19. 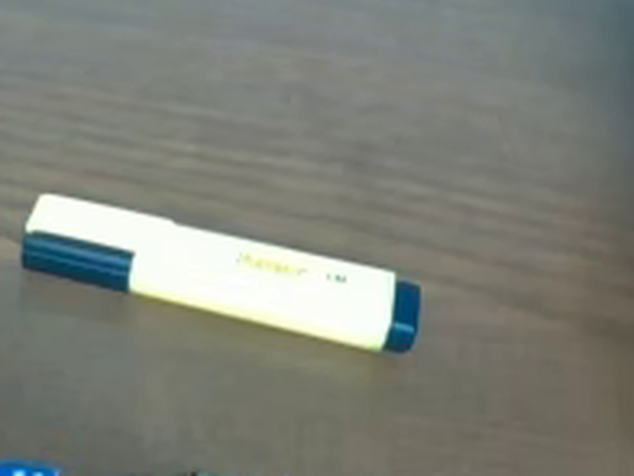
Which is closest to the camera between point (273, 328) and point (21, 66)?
Point (273, 328)
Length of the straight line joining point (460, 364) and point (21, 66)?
Approximately 19.2 cm
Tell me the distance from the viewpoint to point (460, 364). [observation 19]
Approximately 31.6 cm
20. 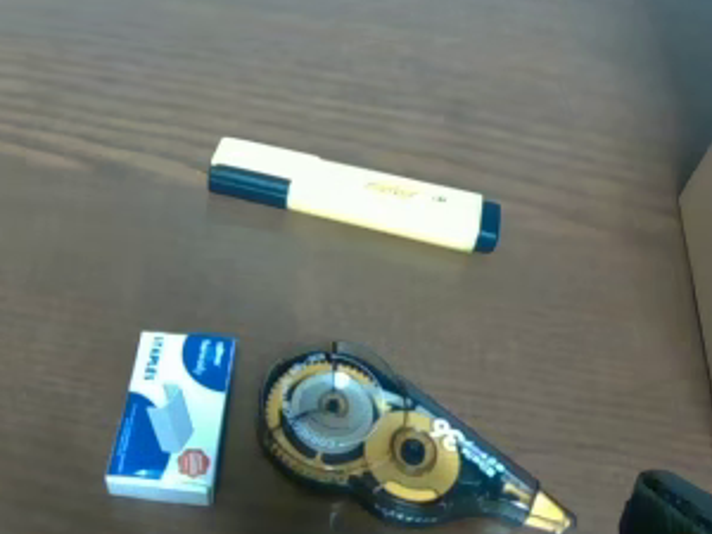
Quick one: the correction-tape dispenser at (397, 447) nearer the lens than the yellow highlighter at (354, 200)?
Yes
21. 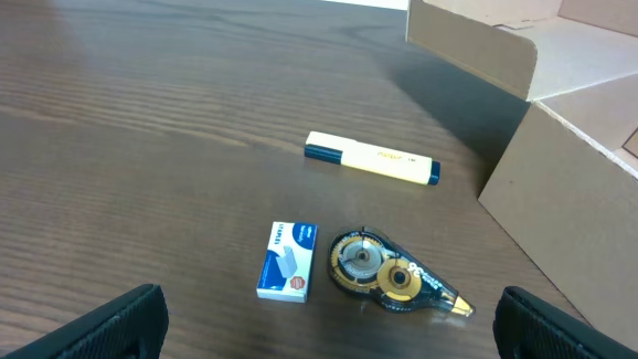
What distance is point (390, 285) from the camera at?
Approximately 22.6 cm
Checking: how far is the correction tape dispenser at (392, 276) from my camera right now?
Approximately 23.0 cm
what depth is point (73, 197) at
Approximately 27.7 cm
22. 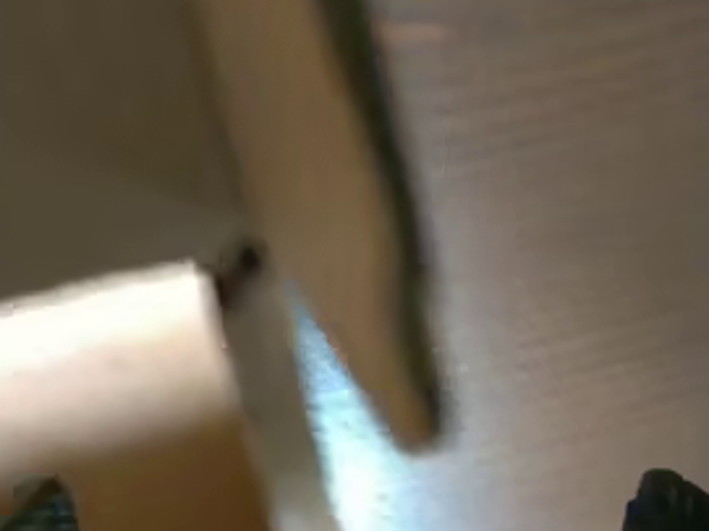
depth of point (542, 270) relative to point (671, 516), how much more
Approximately 10.8 cm
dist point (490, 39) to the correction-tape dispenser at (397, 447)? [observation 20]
Approximately 25.9 cm
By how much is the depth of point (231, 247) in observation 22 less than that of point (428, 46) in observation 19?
38.4 cm
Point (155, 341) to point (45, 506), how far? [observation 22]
Approximately 9.3 cm
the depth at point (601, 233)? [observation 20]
Approximately 33.1 cm
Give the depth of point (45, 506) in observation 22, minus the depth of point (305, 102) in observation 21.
-28.7 cm
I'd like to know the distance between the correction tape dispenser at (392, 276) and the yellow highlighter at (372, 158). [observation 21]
Approximately 11.0 cm
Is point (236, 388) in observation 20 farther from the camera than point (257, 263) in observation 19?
No
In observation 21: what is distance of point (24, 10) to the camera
Approximately 48.3 cm
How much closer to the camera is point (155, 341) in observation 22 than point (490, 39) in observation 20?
24.0 cm
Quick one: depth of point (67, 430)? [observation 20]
Approximately 23.4 cm
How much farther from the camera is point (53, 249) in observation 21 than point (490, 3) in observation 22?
8.6 cm
